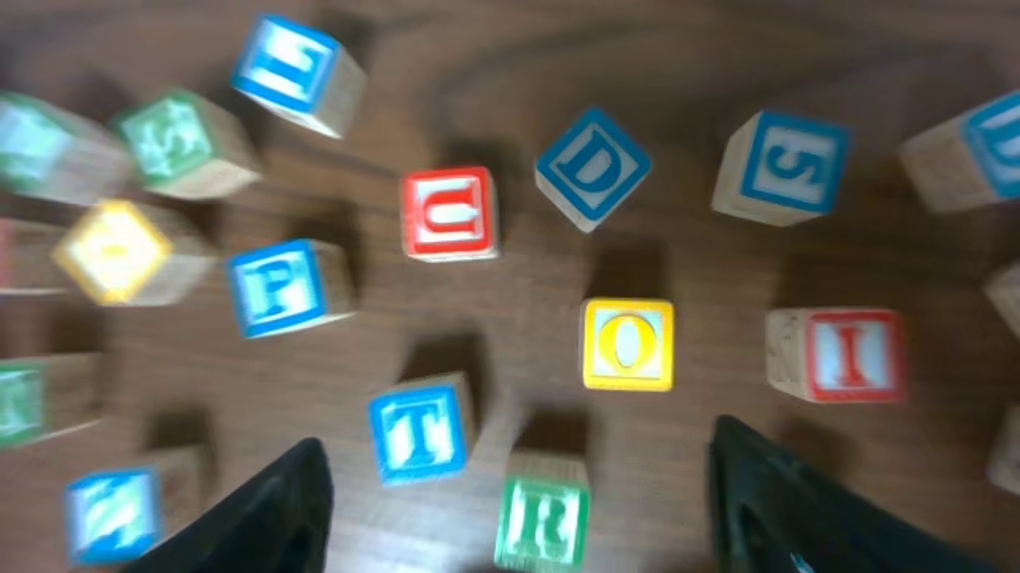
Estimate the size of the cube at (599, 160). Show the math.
Physical size ~ 3.4 cm
Endpoints: (555, 204), (625, 135)
Size in pixels = sqrt((625 - 555)**2 + (204 - 135)**2) = 98 px
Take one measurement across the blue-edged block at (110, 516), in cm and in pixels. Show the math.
Physical size ~ 3.5 cm
Endpoints: (67, 520), (159, 513)
Size in pixels = sqrt((159 - 67)**2 + (520 - 513)**2) = 92 px
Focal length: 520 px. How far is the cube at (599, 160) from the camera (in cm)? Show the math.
Depth = focal length * physical size / size in pixels = 520 * 3.4 / 98 = 18.0 cm
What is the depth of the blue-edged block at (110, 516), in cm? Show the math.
Depth = focal length * physical size / size in pixels = 520 * 3.5 / 92 = 19.8 cm
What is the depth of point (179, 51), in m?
0.224
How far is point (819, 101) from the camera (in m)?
0.202
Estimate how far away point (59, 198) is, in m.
0.206
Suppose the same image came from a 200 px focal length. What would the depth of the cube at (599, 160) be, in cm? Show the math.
Depth = focal length * physical size / size in pixels = 200 * 3.4 / 98 = 6.9 cm
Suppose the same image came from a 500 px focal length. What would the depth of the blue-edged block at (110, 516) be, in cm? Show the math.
Depth = focal length * physical size / size in pixels = 500 * 3.5 / 92 = 19.0 cm
